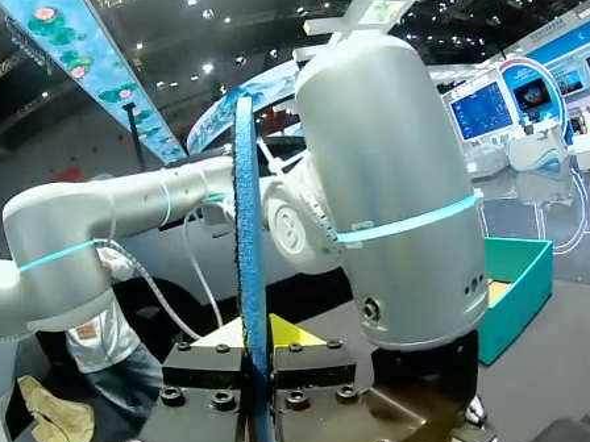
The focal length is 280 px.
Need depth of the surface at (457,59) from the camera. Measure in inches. 275.0in
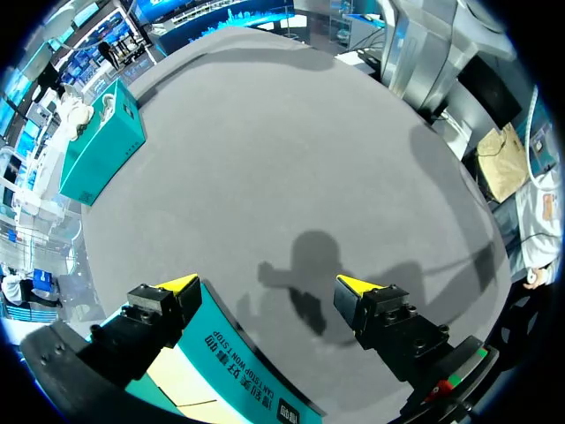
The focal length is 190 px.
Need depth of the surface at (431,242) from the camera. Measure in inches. 10.0in
